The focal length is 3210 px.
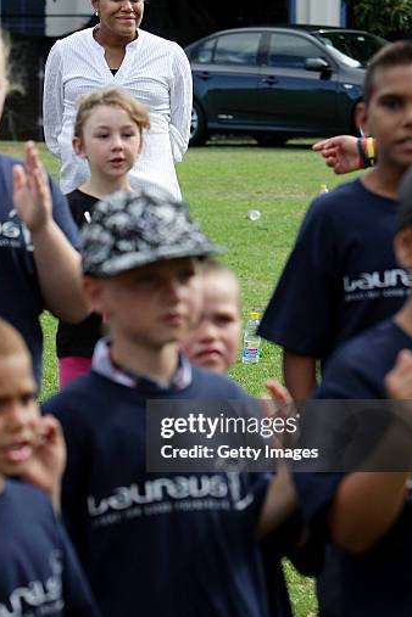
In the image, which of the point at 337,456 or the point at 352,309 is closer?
the point at 337,456

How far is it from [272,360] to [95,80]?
12.1ft

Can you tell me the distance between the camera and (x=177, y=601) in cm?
614

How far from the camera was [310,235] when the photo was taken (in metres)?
7.66

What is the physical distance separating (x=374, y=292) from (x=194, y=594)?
61.2 inches

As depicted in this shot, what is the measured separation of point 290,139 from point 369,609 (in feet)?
138

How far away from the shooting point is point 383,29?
48602 mm

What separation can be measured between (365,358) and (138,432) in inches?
20.3

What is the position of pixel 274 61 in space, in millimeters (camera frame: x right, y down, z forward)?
(931, -3346, 43351)

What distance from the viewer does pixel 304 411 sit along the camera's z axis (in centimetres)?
621

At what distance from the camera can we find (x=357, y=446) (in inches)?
231

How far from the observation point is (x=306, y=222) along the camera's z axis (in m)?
7.73

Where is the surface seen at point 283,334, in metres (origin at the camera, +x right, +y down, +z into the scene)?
(0.19, 0.06, 7.71)

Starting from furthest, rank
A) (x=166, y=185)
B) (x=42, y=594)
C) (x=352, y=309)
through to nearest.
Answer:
(x=166, y=185), (x=352, y=309), (x=42, y=594)

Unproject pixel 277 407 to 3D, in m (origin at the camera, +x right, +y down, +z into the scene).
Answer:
(0.14, 0.20, 6.49)

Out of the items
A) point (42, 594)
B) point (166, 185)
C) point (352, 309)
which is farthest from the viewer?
point (166, 185)

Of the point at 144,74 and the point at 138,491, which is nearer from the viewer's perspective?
the point at 138,491

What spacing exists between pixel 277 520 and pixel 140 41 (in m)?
7.92

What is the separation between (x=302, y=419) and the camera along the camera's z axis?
248 inches

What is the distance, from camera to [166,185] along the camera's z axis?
43.9 ft

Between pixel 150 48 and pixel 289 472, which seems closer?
pixel 289 472

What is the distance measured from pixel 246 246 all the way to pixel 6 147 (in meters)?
18.4

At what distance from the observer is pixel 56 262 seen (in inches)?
301
